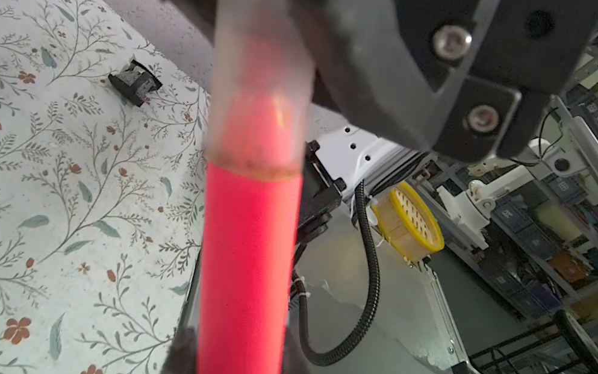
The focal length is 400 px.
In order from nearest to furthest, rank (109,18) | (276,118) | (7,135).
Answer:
(276,118) → (7,135) → (109,18)

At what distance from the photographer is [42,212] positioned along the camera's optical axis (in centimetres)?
33.5

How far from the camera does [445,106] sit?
0.101m

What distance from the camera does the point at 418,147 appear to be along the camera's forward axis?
10.4 cm

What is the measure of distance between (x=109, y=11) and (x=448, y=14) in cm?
63.3

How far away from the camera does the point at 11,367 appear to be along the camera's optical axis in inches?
10.50

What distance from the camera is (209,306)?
72mm

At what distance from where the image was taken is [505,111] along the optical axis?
0.104 metres

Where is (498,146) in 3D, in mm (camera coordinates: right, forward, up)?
(51, 114, 11)

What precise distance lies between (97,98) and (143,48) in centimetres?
17.2

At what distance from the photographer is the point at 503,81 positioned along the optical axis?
0.108 meters

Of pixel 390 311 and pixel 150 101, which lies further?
pixel 390 311

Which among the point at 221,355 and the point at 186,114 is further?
the point at 186,114

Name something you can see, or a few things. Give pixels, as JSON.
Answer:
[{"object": "clear cap", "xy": [259, 28]}]

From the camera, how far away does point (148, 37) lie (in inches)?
26.31

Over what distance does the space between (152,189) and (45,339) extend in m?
0.193

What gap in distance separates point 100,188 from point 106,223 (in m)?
0.038

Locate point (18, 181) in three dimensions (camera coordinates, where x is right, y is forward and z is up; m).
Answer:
(-0.249, 0.330, 0.003)
